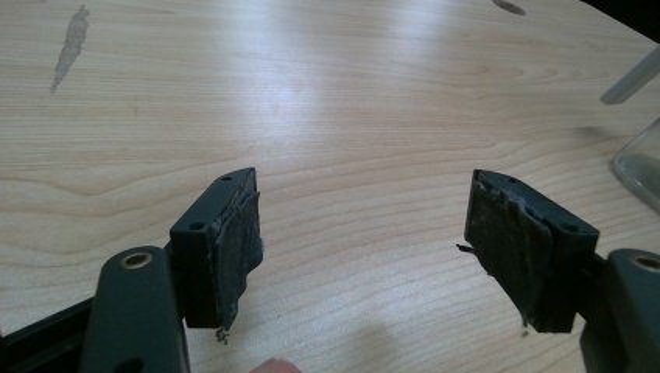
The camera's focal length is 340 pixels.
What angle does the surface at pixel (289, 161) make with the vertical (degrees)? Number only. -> 90
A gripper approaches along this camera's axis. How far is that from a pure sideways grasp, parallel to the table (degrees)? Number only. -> 47
